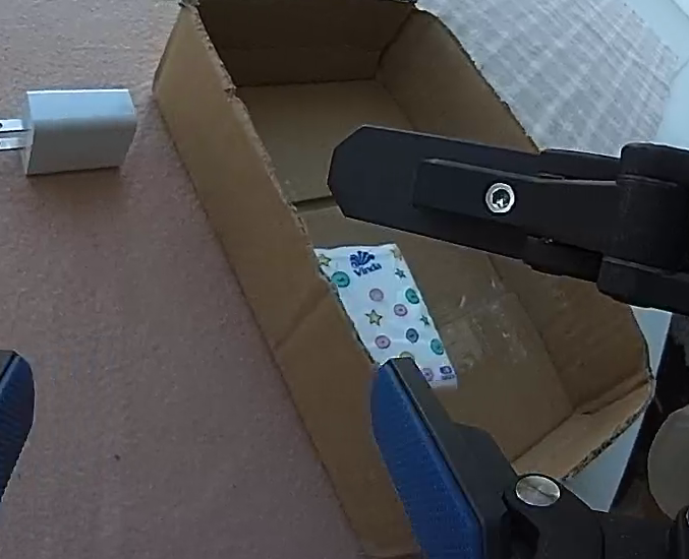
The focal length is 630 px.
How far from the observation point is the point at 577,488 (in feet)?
1.081

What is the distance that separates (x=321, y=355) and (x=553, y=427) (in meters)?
0.165

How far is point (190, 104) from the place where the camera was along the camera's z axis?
0.879ft

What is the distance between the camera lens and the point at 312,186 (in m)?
0.318

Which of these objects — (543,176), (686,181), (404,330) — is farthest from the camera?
(404,330)

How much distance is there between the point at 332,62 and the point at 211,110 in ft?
0.425

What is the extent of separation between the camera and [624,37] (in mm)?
794

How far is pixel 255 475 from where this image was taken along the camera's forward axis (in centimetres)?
24.0

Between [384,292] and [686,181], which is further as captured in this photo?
[384,292]

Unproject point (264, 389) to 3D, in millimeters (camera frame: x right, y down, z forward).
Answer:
(-32, 46, 259)

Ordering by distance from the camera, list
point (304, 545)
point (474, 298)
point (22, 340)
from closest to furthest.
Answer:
point (22, 340) → point (304, 545) → point (474, 298)

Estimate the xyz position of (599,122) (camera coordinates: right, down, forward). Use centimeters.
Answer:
(26.0, -14.4, 57.7)

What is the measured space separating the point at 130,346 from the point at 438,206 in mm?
165

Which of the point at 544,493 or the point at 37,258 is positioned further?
the point at 37,258

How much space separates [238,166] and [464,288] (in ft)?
0.500

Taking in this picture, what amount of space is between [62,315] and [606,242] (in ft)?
0.682

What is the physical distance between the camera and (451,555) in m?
0.082

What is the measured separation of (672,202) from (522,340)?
28.1 centimetres

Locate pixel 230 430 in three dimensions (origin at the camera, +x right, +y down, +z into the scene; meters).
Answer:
(-0.043, 0.061, 0.243)

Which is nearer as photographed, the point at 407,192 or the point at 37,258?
the point at 407,192

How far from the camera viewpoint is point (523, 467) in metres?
0.290

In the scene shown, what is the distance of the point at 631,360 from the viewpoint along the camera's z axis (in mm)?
311

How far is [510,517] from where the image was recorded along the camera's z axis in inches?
3.17
